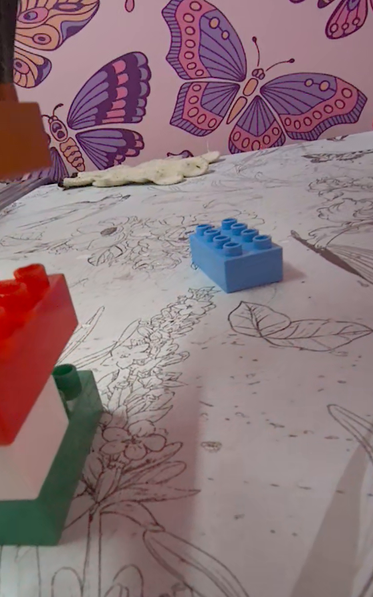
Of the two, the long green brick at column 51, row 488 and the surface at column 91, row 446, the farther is the surface at column 91, row 446.
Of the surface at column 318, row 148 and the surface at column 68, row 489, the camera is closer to the surface at column 68, row 489.
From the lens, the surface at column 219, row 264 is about 262 millimeters away.
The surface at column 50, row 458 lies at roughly 119 millimeters from the camera.
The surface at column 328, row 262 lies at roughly 283 millimeters from the camera.
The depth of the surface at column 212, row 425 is 157 millimeters.
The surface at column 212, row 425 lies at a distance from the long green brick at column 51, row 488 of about 59 millimeters.
